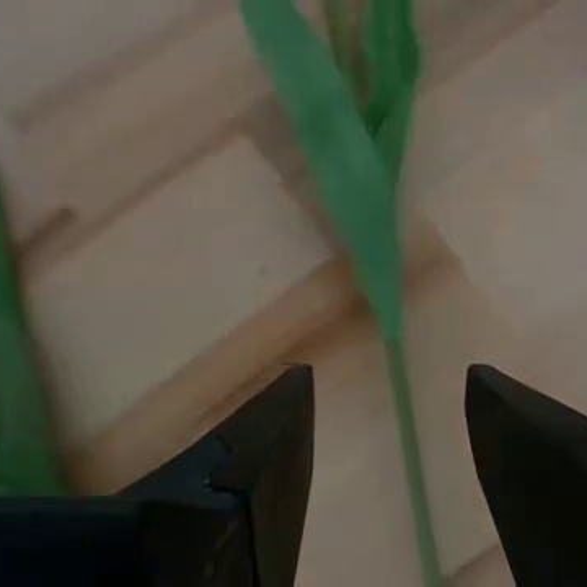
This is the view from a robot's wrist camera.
[request] Suppose the long leaf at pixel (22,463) stays put and the gripper edges left from the camera's view. Does the gap between them shrink?
[reply] yes
[request] Suppose the photo fades out column by column, beginning on the left. Is the long leaf gone before the middle of the picture?
[reply] yes
